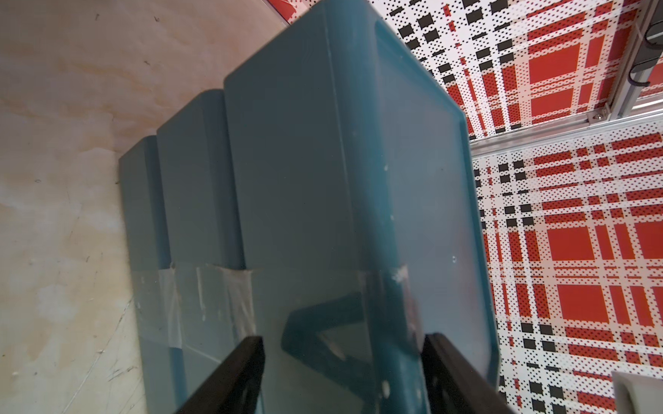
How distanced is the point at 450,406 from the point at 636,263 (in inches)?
27.52

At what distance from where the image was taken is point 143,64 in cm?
22.9

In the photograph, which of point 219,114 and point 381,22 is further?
point 219,114

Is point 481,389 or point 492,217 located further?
point 492,217

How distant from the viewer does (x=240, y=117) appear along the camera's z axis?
0.111m

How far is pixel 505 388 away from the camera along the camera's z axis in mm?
562

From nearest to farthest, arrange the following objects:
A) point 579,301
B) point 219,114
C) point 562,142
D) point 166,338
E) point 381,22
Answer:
point 381,22 < point 219,114 < point 166,338 < point 579,301 < point 562,142

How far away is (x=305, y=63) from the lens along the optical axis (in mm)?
89

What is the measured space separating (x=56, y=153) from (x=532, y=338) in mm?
797

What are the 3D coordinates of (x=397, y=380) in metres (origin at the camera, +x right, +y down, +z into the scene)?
(0.019, 0.047, 0.075)

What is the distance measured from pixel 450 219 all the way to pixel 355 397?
0.358 feet

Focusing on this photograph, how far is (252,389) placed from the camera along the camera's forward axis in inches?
3.49

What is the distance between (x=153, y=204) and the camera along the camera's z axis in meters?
0.167

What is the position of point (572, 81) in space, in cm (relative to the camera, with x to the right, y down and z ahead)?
(47.3, -23.1, 48.2)

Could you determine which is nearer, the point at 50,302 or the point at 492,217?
the point at 50,302

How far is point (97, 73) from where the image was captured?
20.4cm

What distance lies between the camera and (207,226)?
0.129 meters

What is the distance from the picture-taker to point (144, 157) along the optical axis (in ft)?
0.550

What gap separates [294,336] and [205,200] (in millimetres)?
76

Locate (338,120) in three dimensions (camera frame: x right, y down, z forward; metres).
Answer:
(0.002, -0.026, 0.082)

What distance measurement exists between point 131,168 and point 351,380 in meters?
0.196

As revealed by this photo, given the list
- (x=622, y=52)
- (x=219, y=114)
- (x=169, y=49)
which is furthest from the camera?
(x=622, y=52)
